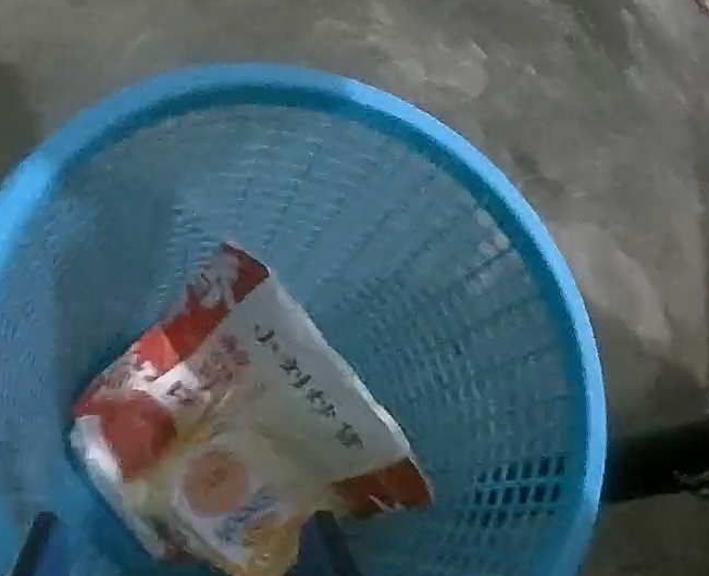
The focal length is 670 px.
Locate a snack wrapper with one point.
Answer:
[247,420]

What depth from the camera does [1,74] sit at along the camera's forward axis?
0.41 meters

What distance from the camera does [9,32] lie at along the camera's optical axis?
42.8 cm

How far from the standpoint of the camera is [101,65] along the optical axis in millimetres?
449

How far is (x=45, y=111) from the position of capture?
1.371ft

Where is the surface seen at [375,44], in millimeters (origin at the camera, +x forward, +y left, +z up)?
(553, -27, 208)

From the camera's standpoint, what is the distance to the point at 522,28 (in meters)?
0.66

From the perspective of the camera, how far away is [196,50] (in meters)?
0.48

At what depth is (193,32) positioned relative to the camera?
489 mm

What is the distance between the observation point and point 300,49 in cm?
52.1
